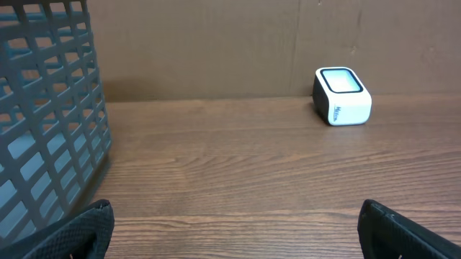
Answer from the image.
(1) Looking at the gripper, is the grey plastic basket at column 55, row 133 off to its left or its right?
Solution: Compared with the jaws, the grey plastic basket is off to the left.
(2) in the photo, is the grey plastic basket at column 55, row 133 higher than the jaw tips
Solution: Yes.
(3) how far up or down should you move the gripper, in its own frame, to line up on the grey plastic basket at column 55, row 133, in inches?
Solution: For the arm to point straight at the grey plastic basket at column 55, row 133, its up/down shift in the tool frame is 1.2 inches down.
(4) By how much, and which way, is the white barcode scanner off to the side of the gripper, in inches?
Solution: I need to move sideways to line up with the white barcode scanner, and the move is 8.5 inches right.
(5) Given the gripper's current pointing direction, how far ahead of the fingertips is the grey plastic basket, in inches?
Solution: Along the gripper's pointing direction, the grey plastic basket lies ahead of the fingertips by 5.2 inches.
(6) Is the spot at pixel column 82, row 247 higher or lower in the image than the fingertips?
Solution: In the image, the spot at pixel column 82, row 247 appears lower than the fingertips.
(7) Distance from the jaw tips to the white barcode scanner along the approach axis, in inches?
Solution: For the fingertips to be even with the white barcode scanner, the arm must advance 14.6 inches.
